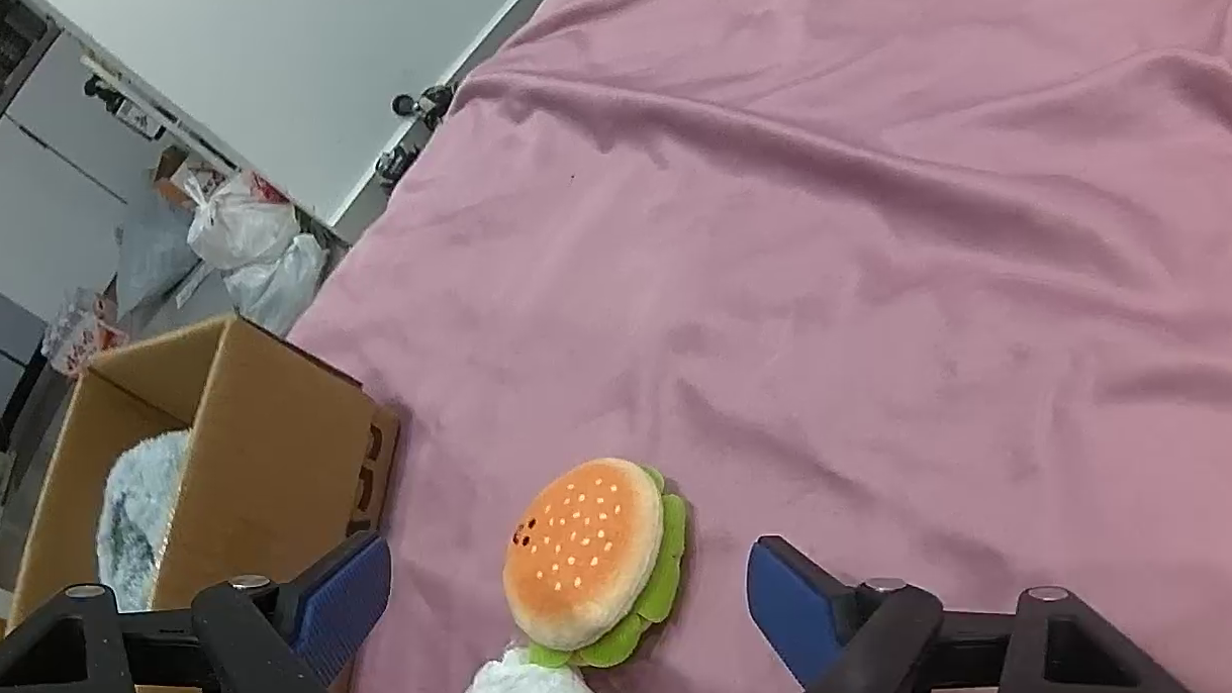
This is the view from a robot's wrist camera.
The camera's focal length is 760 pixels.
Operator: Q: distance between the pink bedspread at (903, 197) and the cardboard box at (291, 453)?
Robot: 0.217m
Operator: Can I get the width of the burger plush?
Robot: Something like 0.046m.
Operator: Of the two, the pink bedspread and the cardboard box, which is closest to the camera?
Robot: The pink bedspread, by the look of it.
